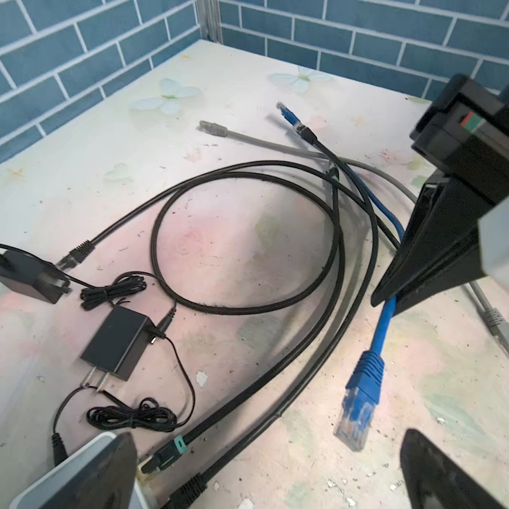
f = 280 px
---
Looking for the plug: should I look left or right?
right

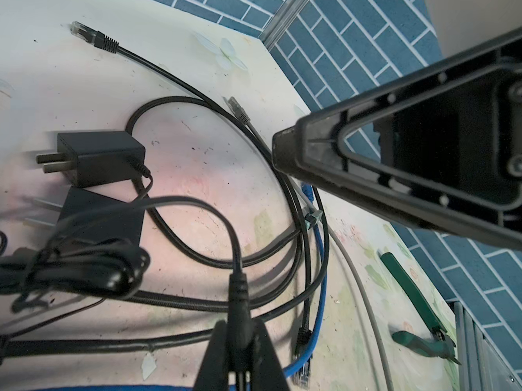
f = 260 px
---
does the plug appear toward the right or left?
left

